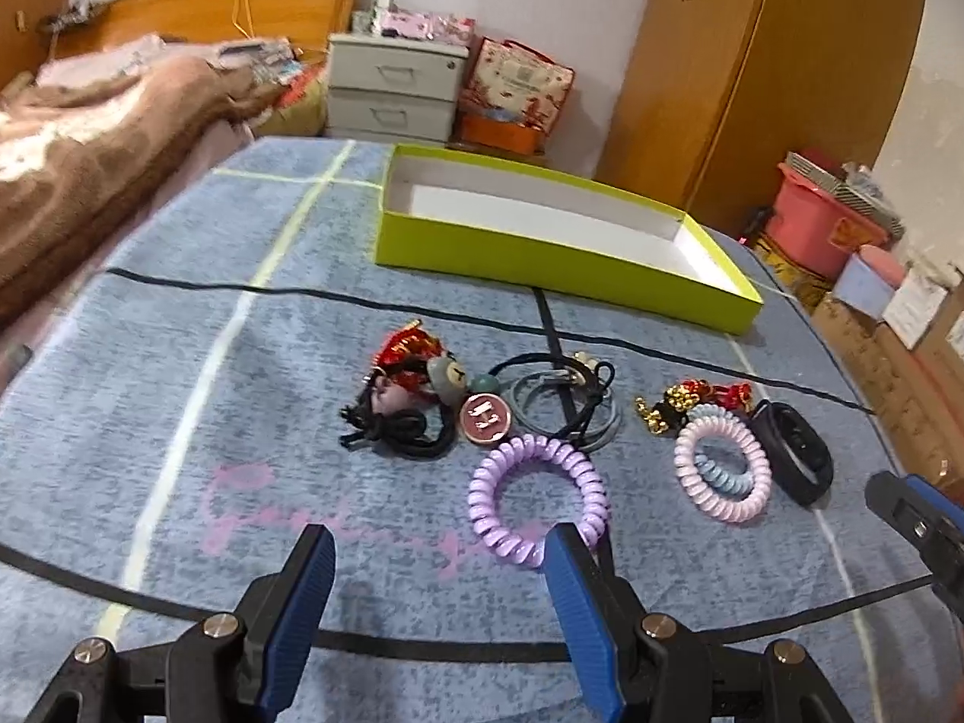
**Question:** Which is nearer to us in this shot, the round maroon charm or the lime-green tray?
1. the lime-green tray
2. the round maroon charm
**Answer:** 2.

**Question:** How far is the blue cloth at pixel column 163, row 450 from where the picture was taken?
1. 0.149 m
2. 0.253 m
**Answer:** 1.

**Question:** How broad is the round maroon charm?
1. 0.020 m
2. 0.009 m
**Answer:** 1.

